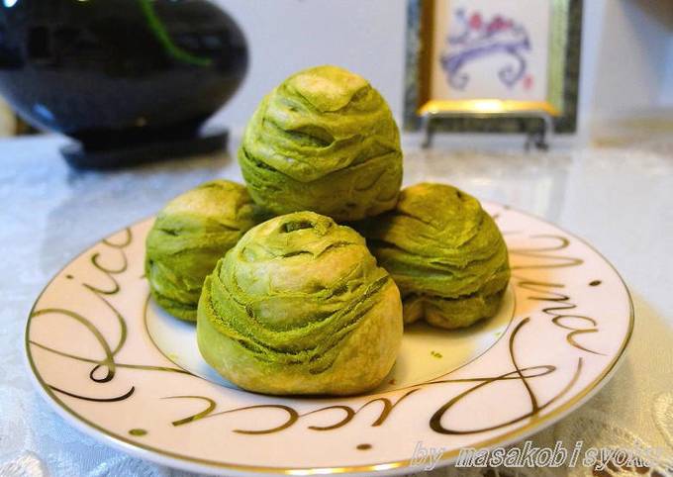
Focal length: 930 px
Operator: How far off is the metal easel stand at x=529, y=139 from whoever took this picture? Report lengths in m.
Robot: 0.533 m or so.
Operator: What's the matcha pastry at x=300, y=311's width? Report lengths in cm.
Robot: About 6.3 cm.
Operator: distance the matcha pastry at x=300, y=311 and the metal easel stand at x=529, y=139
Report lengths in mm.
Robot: Close to 287 mm.
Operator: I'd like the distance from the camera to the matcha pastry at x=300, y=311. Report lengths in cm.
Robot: The matcha pastry at x=300, y=311 sits about 28.7 cm away.
